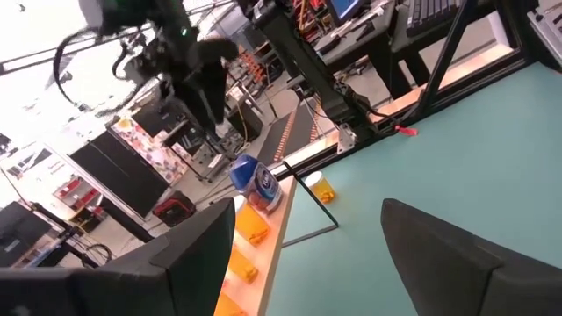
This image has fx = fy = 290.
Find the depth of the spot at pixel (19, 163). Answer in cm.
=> 328
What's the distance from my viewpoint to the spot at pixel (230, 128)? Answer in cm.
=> 424
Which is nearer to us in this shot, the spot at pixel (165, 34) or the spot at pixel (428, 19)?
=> spot at pixel (165, 34)
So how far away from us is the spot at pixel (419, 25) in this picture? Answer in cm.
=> 87
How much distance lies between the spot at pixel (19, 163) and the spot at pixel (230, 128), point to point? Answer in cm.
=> 254
